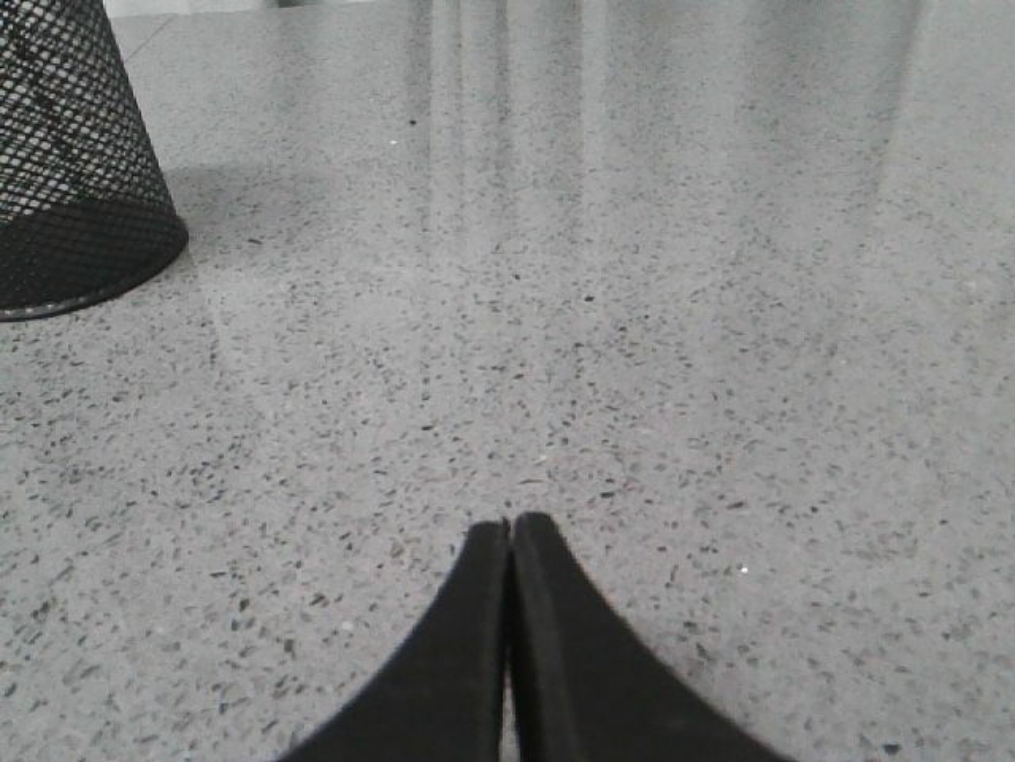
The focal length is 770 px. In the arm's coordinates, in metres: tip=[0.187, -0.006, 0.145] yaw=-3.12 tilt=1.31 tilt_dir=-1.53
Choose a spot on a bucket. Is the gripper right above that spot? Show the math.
Bucket: pixel (72, 177)
Spot straight below the gripper: (537, 715)
Gap right in the image ≈ -0.136 m
Gap up in the image ≈ 0.162 m
Image right, in the arm's axes = (cos(yaw), sin(yaw)) = (cos(-3.12), sin(-3.12)) = (-1.000, -0.022)
Image up, in the arm's axes = (-sin(yaw), cos(yaw)) = (0.022, -1.000)
Move = gap right · image right + gap up · image up = -0.136 · (-1.000, -0.022) + 0.162 · (0.022, -1.000) = (0.140, -0.159) m
New position = tip + move = (0.187, -0.006) + (0.140, -0.159) = (0.327, -0.165) m
Length of the move = √(0.140² + (-0.159)²) = 0.212 m
Lined up (within 0.02 m)? 0.212 ≥ 0.02, so no
